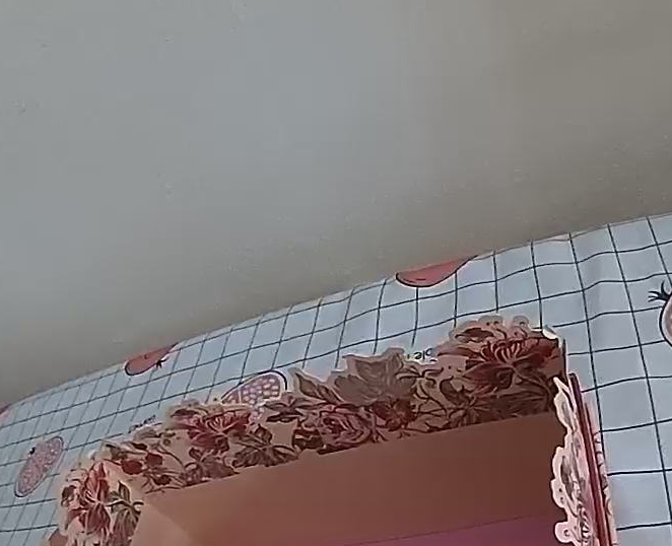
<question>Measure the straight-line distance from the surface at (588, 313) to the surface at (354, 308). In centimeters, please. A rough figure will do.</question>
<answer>18 cm.</answer>
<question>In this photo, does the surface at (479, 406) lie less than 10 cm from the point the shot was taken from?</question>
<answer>No.</answer>
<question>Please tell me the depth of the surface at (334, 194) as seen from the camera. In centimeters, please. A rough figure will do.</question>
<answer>53 cm.</answer>
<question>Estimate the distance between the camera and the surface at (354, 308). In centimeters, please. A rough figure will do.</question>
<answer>47 cm.</answer>
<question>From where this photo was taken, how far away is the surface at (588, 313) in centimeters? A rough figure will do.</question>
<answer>36 cm.</answer>
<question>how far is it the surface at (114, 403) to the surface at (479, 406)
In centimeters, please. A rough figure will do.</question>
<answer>42 cm.</answer>
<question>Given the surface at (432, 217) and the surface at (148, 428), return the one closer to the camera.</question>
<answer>The surface at (148, 428).</answer>
